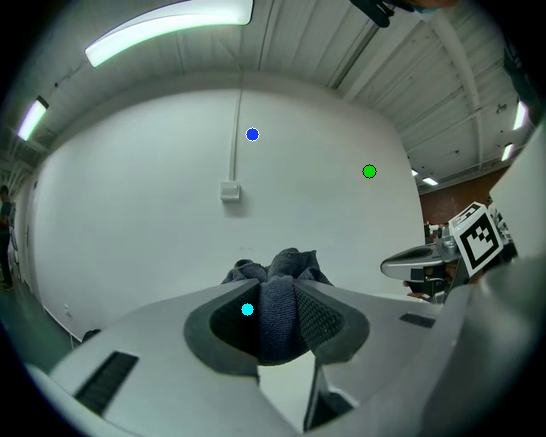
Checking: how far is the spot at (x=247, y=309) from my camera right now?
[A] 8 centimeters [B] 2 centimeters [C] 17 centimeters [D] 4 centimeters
[A] 8 centimeters

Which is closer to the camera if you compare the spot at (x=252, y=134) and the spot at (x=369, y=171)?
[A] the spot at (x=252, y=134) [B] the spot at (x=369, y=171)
[A] the spot at (x=252, y=134)

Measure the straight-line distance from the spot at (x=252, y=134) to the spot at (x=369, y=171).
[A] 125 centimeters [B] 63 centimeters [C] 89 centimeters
[C] 89 centimeters

